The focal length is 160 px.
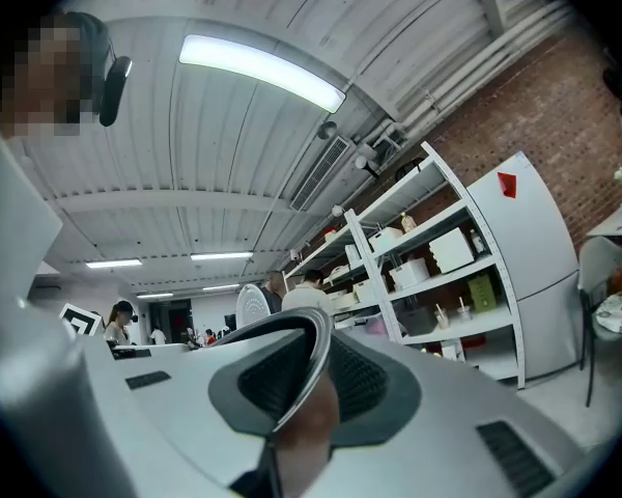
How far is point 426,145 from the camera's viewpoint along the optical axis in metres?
0.911

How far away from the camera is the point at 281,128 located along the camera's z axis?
4.657ft

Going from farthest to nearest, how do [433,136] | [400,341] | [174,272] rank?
[174,272]
[433,136]
[400,341]

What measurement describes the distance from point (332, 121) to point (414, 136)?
996 mm

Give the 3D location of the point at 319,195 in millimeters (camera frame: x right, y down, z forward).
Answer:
(123, -762, 2165)

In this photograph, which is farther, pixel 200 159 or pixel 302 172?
pixel 302 172

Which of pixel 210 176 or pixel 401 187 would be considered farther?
pixel 210 176

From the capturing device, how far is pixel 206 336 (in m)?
3.618

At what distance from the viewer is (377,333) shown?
1.301m

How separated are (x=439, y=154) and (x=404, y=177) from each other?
0.840m

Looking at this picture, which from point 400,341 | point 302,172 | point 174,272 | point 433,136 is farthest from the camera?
point 174,272

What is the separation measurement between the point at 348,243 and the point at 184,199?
2260 mm

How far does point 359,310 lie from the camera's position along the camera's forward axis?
68.53 inches

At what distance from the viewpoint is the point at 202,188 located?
1783 mm

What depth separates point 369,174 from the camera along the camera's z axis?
1.968 metres

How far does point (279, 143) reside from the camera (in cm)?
159.0

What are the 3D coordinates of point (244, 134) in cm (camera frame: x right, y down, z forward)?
(-69.8, -119.1, 136.1)

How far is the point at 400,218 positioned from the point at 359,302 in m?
1.124

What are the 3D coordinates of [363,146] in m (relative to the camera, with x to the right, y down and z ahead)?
(0.582, -1.162, 1.545)

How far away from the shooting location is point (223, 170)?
1678mm

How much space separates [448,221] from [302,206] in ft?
6.078

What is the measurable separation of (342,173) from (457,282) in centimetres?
180.6

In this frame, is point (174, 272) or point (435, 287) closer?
point (435, 287)
